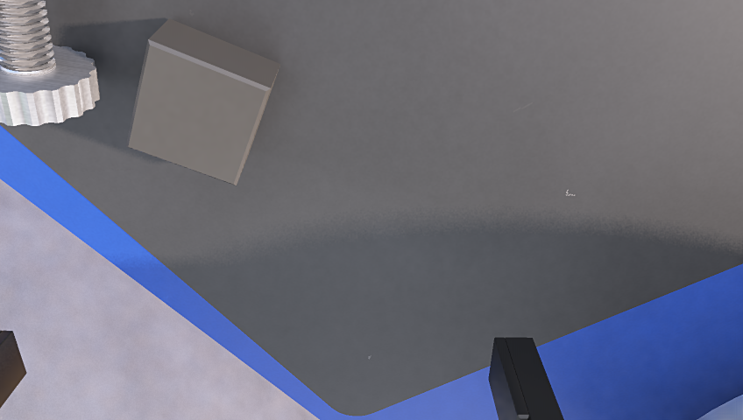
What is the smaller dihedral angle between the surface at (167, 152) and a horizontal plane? 0 degrees
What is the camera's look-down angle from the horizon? 55 degrees
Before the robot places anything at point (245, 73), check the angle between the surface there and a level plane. 89 degrees
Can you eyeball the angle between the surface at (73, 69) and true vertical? 0 degrees
